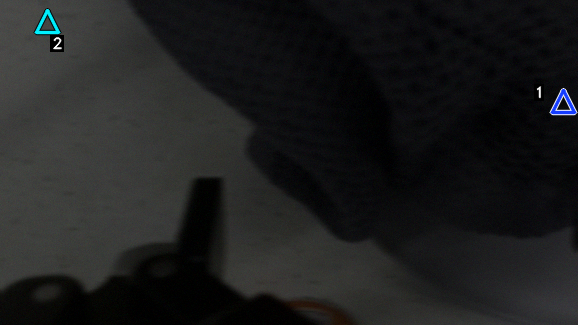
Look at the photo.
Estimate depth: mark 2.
0.243 metres, roughly.
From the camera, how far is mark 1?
0.172 metres.
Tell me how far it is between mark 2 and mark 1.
0.181 metres or so.
